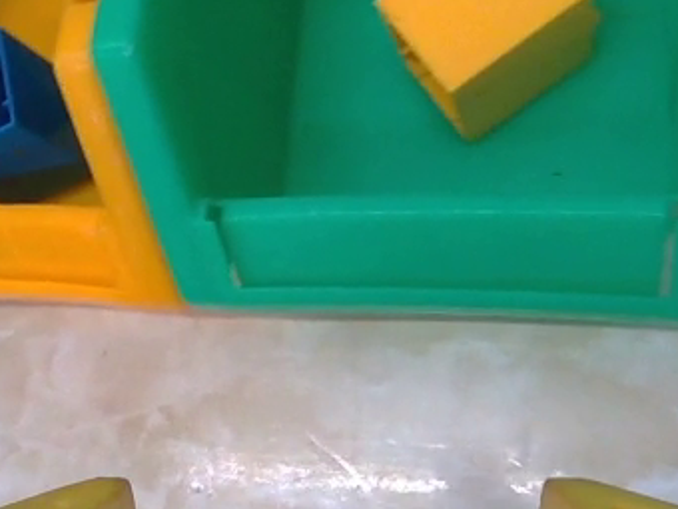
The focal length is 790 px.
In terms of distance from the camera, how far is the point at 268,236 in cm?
16.8

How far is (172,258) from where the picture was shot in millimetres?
175

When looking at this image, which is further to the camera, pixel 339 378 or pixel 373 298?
pixel 339 378

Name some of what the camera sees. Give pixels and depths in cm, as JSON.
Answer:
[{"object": "green bin", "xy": [453, 244], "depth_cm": 15.8}]

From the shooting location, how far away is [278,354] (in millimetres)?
209

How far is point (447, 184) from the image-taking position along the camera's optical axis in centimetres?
20.1

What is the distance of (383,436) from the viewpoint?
195 mm

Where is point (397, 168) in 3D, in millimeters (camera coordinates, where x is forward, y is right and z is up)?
(207, 16, 23)

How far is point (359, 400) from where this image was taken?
199 millimetres

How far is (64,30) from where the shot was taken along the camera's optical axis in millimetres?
155

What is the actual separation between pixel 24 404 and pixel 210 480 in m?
0.066

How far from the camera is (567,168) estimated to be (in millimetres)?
192

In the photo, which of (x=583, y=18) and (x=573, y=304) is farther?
(x=583, y=18)

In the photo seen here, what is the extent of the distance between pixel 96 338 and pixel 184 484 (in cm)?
5.1

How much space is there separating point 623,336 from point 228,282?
0.300 feet

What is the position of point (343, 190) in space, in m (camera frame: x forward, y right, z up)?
(0.210, 0.001, 0.017)

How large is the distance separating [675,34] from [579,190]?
4.1 cm
